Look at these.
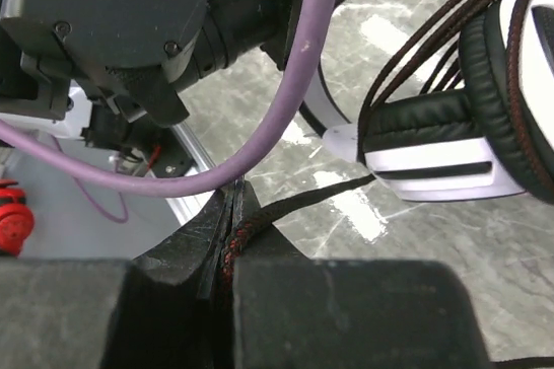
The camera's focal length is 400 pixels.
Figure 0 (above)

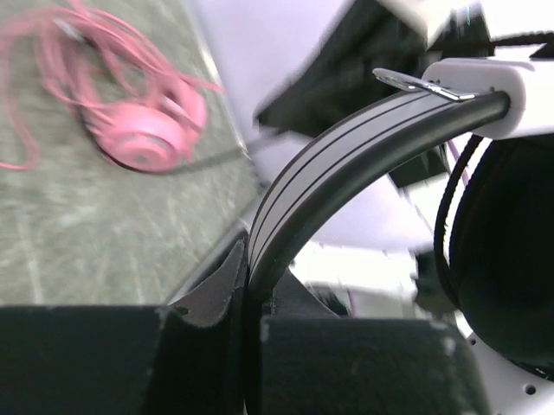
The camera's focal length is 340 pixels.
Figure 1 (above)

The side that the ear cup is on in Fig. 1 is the left.
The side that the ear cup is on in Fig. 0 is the right.
